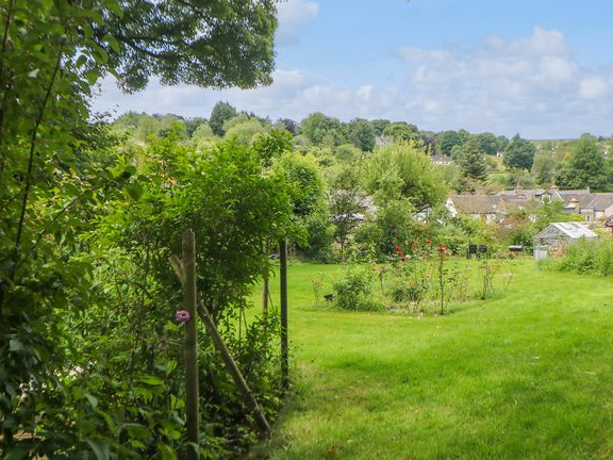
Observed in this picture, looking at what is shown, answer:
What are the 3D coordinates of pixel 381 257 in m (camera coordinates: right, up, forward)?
(2.55, -0.92, 17.91)

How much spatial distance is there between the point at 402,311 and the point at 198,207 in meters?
6.94

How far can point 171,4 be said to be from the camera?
495 inches

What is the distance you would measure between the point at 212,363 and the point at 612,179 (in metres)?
69.5

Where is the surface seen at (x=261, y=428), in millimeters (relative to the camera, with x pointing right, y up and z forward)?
(-343, -1590, 4376)

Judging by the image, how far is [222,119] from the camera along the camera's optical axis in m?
77.5

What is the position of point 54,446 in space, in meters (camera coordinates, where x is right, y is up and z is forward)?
(-1.02, -0.90, 2.38)

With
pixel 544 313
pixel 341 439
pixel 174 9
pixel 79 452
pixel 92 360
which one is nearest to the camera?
pixel 79 452

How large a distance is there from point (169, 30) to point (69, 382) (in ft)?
38.3

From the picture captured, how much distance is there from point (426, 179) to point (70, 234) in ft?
77.3

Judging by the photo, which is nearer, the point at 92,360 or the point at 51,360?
the point at 51,360

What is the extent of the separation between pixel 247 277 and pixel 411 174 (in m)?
21.3

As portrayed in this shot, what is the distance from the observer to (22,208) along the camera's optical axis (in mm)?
2441

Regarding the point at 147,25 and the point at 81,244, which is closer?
the point at 81,244

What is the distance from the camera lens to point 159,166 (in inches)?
172

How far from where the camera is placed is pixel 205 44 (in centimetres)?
1313

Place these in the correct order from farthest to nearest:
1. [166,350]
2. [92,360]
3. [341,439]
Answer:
[341,439] → [166,350] → [92,360]

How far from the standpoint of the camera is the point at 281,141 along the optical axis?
15.9 feet

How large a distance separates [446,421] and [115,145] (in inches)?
274

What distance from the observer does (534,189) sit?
70561 millimetres

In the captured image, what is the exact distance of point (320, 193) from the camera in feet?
70.7

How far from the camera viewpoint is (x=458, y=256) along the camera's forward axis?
1743 centimetres

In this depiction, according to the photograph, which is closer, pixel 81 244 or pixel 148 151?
pixel 81 244
